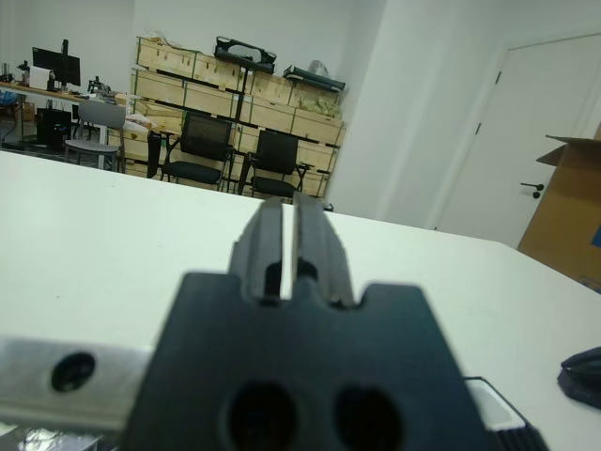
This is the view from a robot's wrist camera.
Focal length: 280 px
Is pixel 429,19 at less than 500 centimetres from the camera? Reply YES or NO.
YES
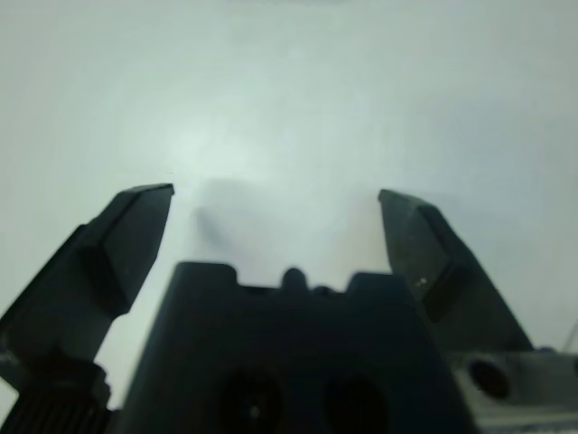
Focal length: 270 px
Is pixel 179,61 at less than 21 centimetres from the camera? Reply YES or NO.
YES
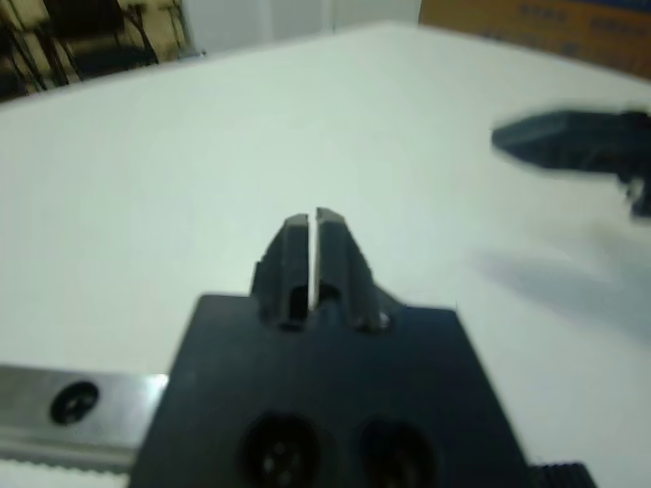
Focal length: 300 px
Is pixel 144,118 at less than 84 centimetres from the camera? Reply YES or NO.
YES
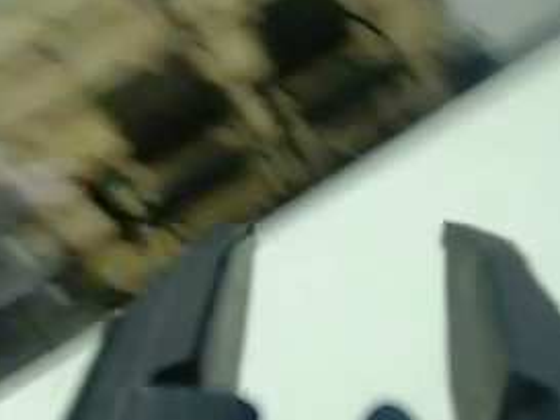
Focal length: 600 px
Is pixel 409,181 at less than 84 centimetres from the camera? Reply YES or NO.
YES
